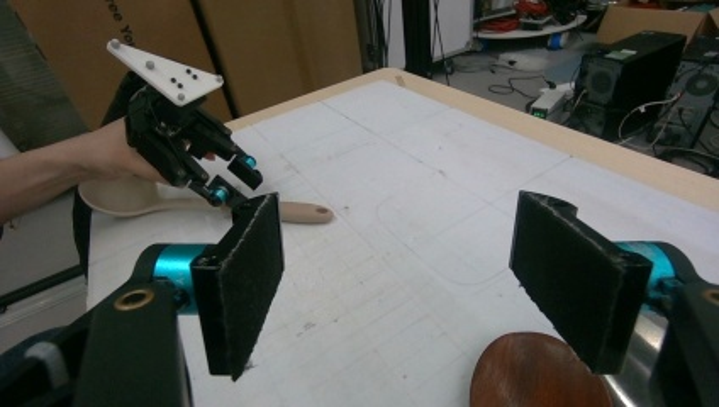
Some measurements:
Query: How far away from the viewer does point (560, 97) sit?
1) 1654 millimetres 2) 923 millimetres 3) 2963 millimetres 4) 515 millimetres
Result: 1
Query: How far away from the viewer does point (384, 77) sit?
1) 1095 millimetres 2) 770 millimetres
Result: 2
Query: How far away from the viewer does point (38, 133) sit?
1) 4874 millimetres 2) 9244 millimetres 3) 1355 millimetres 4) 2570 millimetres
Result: 4
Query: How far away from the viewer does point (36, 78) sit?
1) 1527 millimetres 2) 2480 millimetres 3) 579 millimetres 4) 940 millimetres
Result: 2
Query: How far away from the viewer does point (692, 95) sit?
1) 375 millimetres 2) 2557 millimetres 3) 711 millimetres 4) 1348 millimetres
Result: 4
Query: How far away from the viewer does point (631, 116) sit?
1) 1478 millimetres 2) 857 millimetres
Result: 1
